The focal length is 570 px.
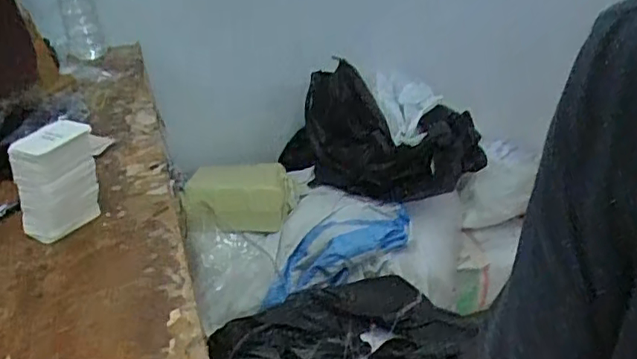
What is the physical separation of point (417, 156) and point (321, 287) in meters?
0.356

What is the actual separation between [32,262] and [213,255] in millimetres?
644

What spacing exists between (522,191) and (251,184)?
667mm

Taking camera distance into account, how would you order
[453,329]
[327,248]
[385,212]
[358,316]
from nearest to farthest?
1. [453,329]
2. [358,316]
3. [327,248]
4. [385,212]

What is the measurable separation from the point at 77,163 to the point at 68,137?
0.030 m

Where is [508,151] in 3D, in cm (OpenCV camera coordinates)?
(48.8, -7.2, 145.6)

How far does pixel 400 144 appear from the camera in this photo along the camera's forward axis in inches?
52.60

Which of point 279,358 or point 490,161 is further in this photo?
point 490,161

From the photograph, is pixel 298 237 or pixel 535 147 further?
pixel 535 147

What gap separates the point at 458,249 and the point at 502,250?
104 mm

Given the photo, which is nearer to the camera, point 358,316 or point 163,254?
point 163,254

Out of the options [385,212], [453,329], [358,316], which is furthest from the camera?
[385,212]

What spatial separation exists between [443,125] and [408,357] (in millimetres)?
579

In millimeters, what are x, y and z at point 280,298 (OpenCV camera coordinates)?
(-75, 238, 1135)

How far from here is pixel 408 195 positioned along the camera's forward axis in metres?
1.231

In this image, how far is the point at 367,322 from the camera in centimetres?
99.4

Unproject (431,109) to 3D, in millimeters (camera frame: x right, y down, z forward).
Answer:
(290, -179, 1460)

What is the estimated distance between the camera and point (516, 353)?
0.319 metres

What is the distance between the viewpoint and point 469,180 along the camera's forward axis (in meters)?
1.341

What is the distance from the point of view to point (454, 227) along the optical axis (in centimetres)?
136.4

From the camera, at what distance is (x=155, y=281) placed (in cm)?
53.0

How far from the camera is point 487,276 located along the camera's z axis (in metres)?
1.322

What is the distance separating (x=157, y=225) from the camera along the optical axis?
608 millimetres
